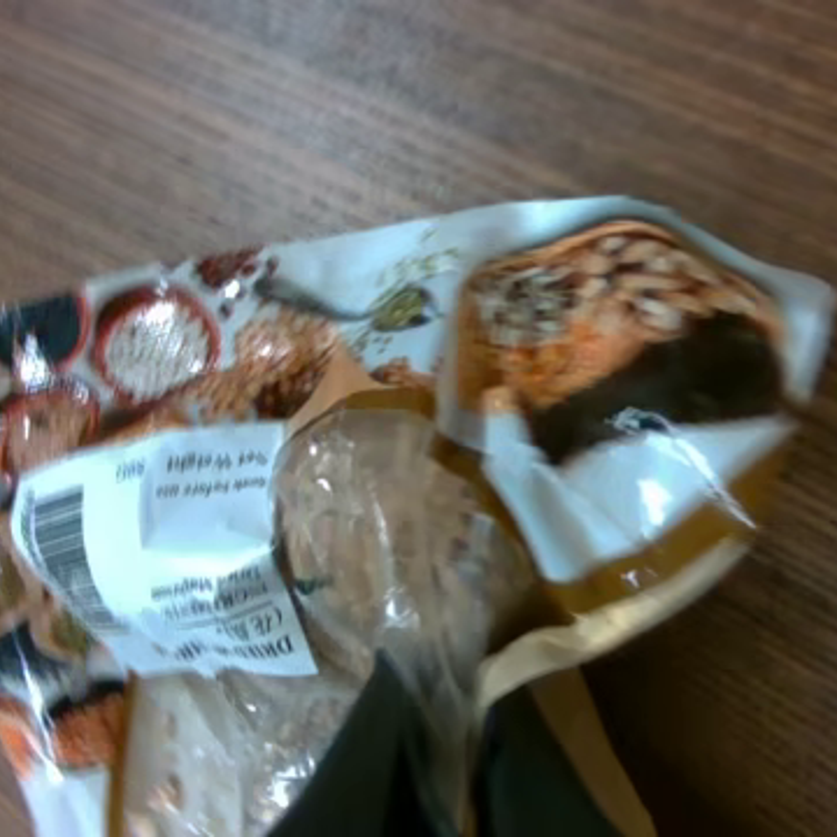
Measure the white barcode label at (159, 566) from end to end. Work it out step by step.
True size ≈ 3.6 cm
Endpoints: (142, 440), (174, 670)
Apparent size = √((174 − 142)² + (670 − 440)²) = 232 px
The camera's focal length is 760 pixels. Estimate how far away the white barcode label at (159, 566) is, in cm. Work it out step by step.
Distance from the camera = focal length × true size / apparent size = 760 × 3.6 / 232 = 11.8 cm
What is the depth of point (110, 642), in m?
0.118
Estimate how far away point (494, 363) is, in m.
0.095
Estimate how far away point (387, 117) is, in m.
0.121
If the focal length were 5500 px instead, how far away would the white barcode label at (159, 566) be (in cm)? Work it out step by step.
Distance from the camera = focal length × true size / apparent size = 5500 × 3.6 / 232 = 85.3 cm
